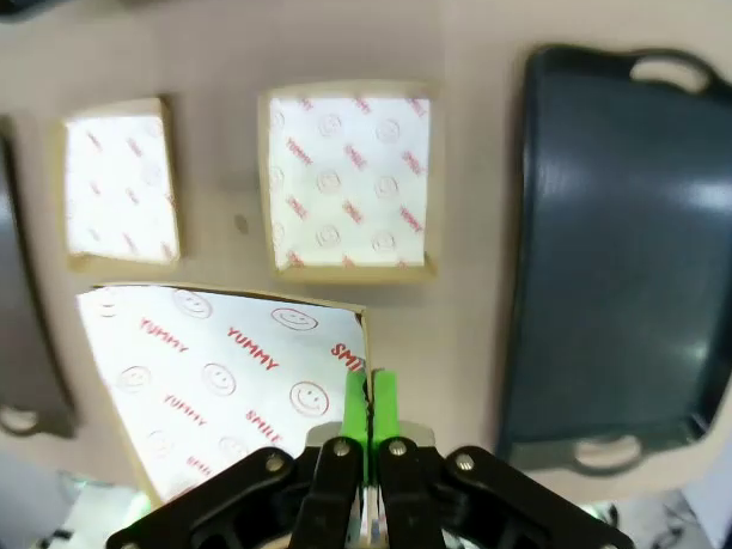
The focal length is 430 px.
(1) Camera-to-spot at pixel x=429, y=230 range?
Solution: The spot at pixel x=429, y=230 sits about 34.7 centimeters away.
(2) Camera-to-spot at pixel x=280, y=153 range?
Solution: The spot at pixel x=280, y=153 sits about 33.0 centimeters away.
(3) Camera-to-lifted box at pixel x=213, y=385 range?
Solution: The lifted box at pixel x=213, y=385 sits about 16.2 centimeters away.
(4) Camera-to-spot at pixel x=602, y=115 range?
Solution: The spot at pixel x=602, y=115 sits about 30.1 centimeters away.
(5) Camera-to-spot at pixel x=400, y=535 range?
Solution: The spot at pixel x=400, y=535 sits about 7.3 centimeters away.
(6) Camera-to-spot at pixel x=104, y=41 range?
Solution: The spot at pixel x=104, y=41 sits about 29.9 centimeters away.
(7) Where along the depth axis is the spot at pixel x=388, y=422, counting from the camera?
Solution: About 12.1 centimeters from the camera.
